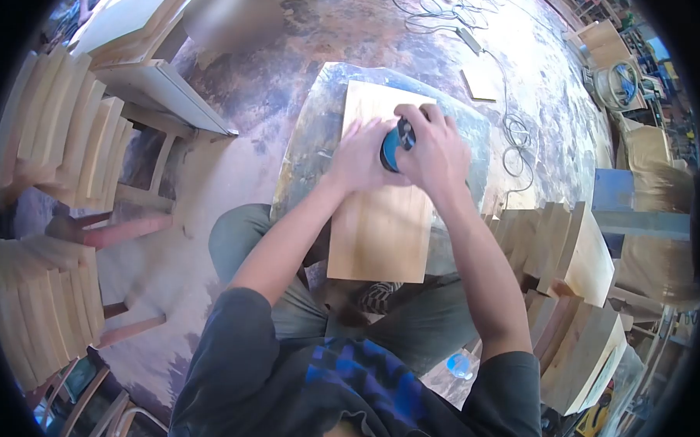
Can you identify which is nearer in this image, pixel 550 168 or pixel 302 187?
pixel 302 187

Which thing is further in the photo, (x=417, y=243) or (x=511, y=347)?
(x=417, y=243)

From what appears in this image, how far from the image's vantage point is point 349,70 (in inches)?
18.63

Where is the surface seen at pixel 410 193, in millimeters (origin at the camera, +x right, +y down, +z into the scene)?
(119, -50, 454)

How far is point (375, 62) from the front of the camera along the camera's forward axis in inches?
33.82

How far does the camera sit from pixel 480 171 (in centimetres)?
51.3

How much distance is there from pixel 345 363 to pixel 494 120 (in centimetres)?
118.9

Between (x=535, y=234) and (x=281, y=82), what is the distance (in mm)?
1003

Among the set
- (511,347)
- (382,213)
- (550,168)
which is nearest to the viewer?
(511,347)

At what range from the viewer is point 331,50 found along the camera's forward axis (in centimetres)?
84.1

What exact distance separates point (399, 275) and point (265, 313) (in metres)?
0.27

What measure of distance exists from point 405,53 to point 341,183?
90.0 centimetres

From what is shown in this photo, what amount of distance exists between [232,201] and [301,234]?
57.7cm

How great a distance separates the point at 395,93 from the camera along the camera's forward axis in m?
0.45

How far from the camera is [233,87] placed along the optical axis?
789mm

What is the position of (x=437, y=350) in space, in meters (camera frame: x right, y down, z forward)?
(0.200, 0.296, 0.453)

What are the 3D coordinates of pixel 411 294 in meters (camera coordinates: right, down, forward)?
(0.155, 0.189, 0.561)

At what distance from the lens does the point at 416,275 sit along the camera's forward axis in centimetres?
45.7

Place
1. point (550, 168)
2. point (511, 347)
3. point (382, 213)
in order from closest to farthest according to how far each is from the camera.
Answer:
point (511, 347) < point (382, 213) < point (550, 168)

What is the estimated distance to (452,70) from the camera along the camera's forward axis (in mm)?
916

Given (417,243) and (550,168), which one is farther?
(550,168)

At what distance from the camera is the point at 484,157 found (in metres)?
0.52

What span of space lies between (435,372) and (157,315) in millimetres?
1335
